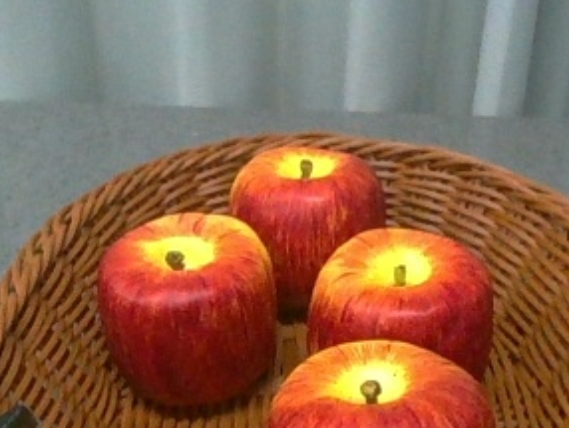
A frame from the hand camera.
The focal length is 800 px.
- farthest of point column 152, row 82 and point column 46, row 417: Point column 152, row 82.
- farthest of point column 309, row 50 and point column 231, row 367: Point column 309, row 50.
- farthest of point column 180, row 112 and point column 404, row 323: Point column 180, row 112.
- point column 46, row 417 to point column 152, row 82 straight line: 0.432 metres.
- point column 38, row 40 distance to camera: 0.641 metres.
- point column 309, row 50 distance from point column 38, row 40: 0.217 metres.
